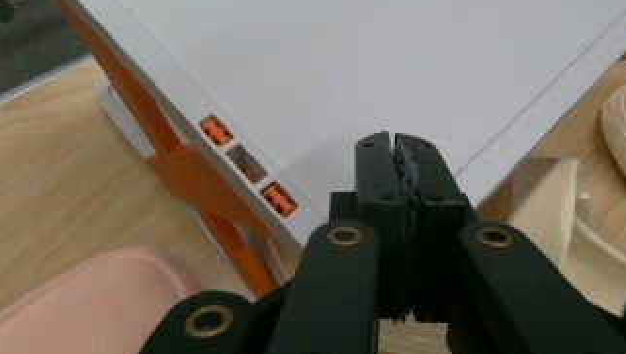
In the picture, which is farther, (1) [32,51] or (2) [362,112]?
(1) [32,51]

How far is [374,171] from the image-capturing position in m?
0.09

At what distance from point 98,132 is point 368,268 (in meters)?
0.30

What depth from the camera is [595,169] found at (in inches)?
12.45

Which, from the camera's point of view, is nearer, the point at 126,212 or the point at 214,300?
the point at 214,300

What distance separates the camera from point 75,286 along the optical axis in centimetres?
23.6

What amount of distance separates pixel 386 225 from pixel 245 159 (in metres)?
0.05

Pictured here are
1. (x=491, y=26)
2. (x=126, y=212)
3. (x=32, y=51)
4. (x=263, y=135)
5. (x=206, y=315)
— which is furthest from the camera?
(x=32, y=51)

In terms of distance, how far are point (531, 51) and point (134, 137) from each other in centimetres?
25.9

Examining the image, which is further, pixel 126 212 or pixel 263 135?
pixel 126 212

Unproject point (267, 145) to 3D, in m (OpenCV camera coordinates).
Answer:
(-0.012, -0.009, 0.117)

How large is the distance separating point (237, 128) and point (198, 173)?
56 mm

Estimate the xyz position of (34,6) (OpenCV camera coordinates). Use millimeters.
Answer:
(-803, -494, 1283)

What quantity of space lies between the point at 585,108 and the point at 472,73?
0.28 metres

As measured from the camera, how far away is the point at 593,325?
51 millimetres

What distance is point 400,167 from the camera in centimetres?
9.3

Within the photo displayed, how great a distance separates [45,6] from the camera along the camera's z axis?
4.215ft

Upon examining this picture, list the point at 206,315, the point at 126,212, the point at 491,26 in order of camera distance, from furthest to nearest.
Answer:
the point at 126,212 > the point at 491,26 > the point at 206,315

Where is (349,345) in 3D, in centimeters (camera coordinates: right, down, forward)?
(0.4, 2.0, 5.2)

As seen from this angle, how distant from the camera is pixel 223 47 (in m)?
0.13

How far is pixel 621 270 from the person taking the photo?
0.25 metres

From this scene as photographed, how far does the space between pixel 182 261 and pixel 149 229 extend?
0.103 feet

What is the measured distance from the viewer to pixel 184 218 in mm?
288
